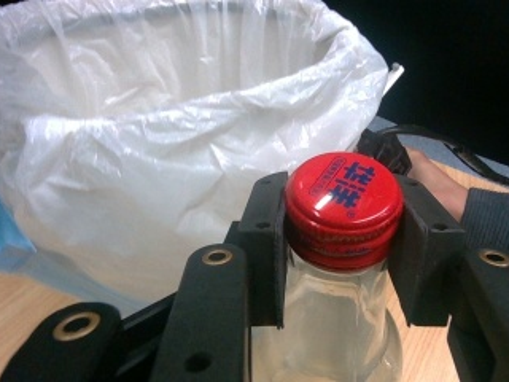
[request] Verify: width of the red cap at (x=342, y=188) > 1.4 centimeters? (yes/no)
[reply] yes
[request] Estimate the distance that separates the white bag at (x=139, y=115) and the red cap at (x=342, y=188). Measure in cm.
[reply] 8.7
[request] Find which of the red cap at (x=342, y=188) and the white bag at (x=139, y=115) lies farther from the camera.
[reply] white bag
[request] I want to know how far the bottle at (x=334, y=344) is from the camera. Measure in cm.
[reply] 10.2
